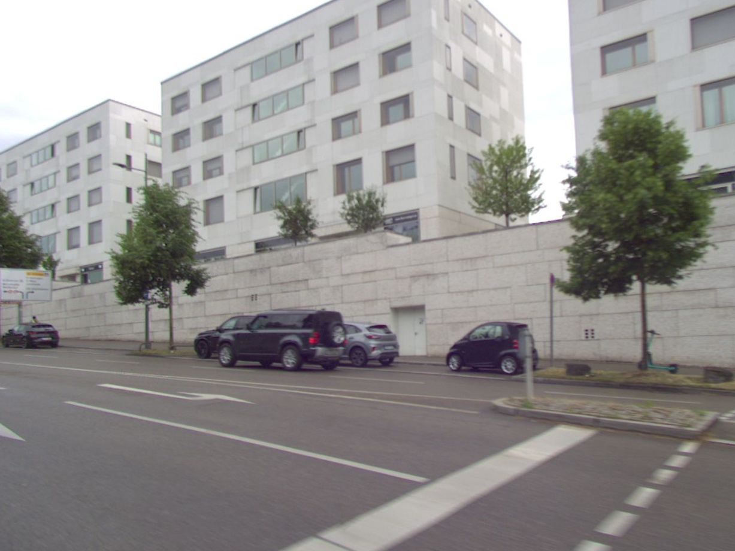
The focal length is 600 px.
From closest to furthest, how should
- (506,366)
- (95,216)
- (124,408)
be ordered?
(124,408), (506,366), (95,216)

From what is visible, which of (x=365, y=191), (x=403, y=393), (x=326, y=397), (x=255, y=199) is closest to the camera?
(x=326, y=397)

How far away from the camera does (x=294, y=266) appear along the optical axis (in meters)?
32.6

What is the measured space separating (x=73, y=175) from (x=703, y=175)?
190 ft

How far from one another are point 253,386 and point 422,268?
46.9 feet

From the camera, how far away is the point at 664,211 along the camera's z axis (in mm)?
14946

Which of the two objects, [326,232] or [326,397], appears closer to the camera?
[326,397]

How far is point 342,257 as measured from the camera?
3052cm

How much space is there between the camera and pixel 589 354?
73.3 ft

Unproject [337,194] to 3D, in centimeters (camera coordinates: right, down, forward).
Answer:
(-182, -487, 3773)

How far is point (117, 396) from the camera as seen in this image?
11871 millimetres

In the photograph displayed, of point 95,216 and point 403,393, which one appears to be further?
point 95,216

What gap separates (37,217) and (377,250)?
49.3 meters

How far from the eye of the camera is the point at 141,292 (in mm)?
28942

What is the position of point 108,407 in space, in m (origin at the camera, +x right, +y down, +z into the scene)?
(-4.34, 2.16, 10.25)

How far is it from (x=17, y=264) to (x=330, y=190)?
844 inches

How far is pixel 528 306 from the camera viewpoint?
79.0ft

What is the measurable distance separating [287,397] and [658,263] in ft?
32.0

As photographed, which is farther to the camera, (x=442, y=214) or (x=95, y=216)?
(x=95, y=216)

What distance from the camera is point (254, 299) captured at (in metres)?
34.5

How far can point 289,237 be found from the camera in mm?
34869

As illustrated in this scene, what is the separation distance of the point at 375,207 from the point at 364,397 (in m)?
20.4

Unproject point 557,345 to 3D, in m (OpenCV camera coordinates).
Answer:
(7.56, 2.71, 23.15)
